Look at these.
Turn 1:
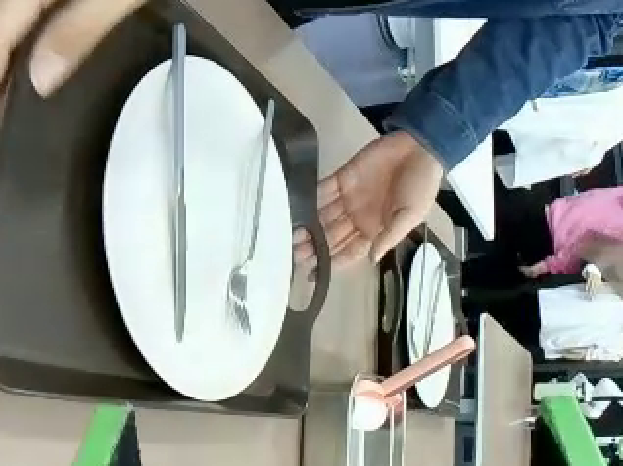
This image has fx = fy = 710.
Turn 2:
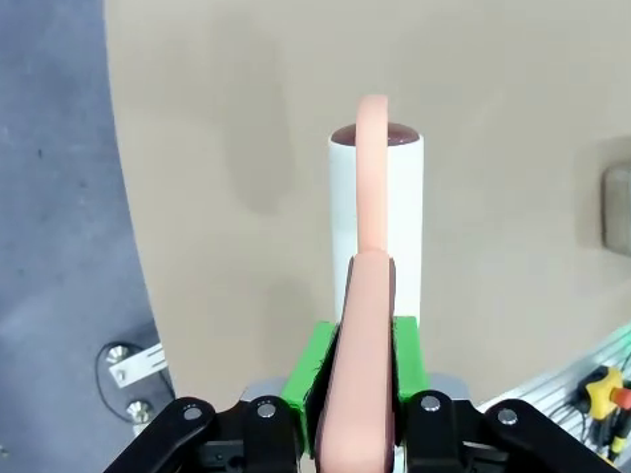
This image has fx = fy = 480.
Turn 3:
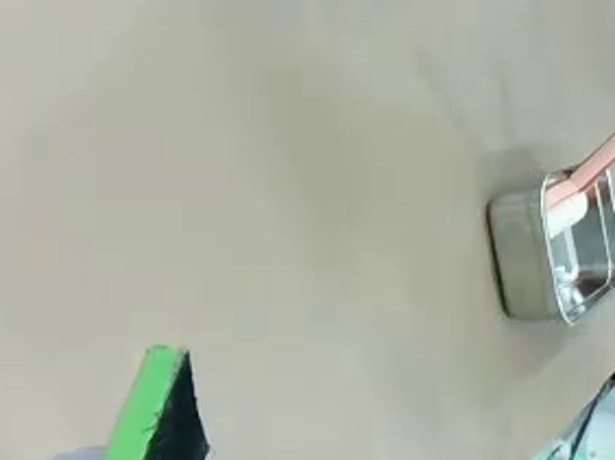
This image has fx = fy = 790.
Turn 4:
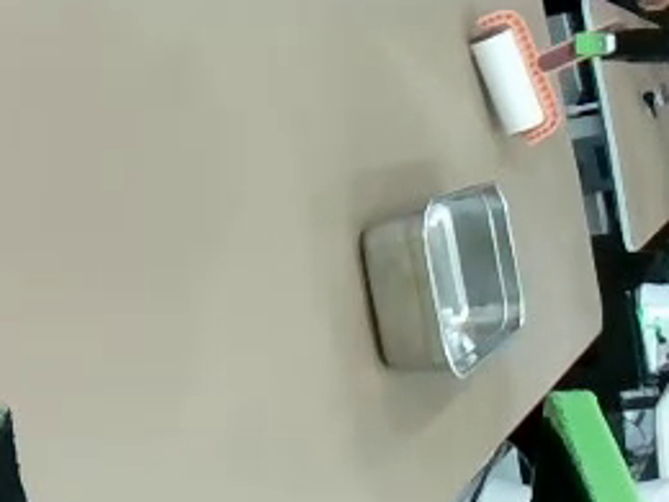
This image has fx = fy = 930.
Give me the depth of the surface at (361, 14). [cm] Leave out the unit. 70.7
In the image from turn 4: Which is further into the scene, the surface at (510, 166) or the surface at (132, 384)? surface at (510, 166)
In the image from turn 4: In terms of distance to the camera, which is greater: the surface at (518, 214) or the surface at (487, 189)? surface at (518, 214)
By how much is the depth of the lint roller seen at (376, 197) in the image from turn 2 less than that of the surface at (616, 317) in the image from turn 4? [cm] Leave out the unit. 187.8
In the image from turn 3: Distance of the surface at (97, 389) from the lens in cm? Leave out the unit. 34.4
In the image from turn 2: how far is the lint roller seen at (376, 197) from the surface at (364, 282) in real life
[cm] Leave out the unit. 3.4
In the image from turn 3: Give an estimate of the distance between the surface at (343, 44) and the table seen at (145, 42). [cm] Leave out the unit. 16.9
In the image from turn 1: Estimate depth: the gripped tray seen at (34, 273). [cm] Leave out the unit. 38.8
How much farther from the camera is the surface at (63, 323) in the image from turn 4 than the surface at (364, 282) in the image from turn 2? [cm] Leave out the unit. 24.1
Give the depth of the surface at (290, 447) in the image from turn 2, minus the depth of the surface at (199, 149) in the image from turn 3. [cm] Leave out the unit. -31.3
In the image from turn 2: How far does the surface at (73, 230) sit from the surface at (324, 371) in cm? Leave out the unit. 112.0
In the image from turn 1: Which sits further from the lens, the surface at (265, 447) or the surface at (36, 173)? surface at (265, 447)
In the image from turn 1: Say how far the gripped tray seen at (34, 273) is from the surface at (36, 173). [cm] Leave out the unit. 5.8
